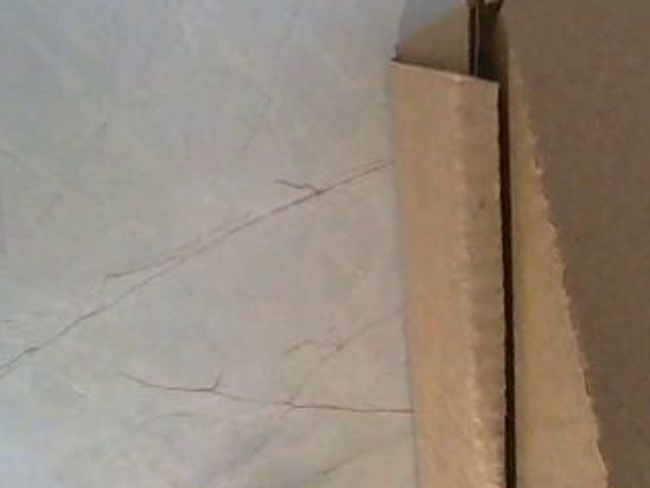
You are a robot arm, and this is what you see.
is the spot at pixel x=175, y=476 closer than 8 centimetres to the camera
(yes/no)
no
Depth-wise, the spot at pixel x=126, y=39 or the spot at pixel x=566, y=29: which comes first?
spot at pixel x=566, y=29
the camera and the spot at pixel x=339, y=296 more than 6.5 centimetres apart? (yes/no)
yes
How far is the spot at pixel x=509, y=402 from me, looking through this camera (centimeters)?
11.3
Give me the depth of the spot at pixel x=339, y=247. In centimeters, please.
14.6
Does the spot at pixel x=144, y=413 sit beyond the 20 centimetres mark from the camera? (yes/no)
no
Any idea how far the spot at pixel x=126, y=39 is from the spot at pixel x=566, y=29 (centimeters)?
6.7
